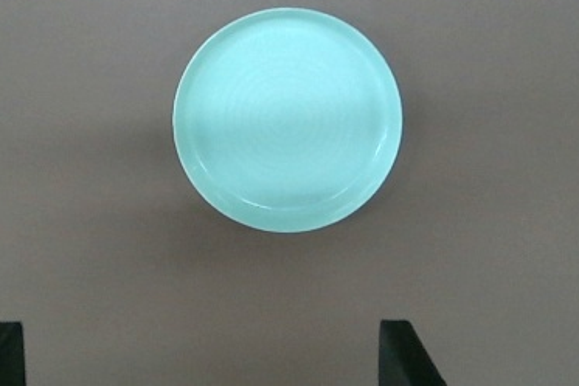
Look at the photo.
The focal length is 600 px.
horizontal and vertical end effector correction for the plate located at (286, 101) = right by 4.7cm, up by 3.8cm
forward reach from fingertips to the plate = 33.5cm
